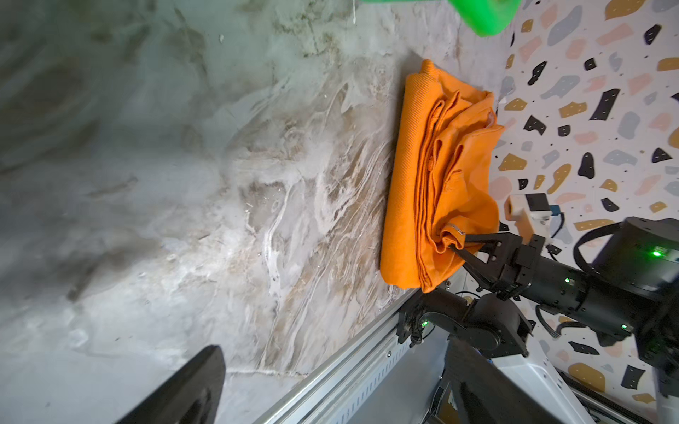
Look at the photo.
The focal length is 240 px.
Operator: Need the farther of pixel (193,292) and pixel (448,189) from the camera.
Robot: pixel (448,189)
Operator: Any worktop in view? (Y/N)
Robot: Y
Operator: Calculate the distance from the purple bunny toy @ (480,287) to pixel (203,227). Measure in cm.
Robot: There isn't a purple bunny toy in this view.
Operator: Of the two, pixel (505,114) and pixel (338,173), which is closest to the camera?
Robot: pixel (338,173)
